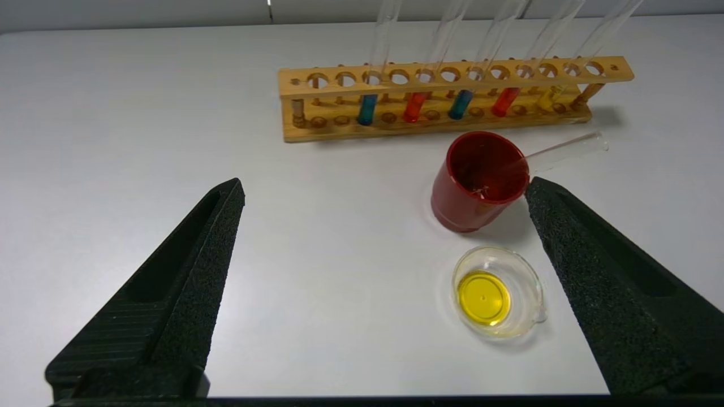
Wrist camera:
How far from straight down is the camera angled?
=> 27 deg.
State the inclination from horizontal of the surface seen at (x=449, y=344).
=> 0 deg.
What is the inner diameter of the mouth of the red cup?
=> 3 inches.
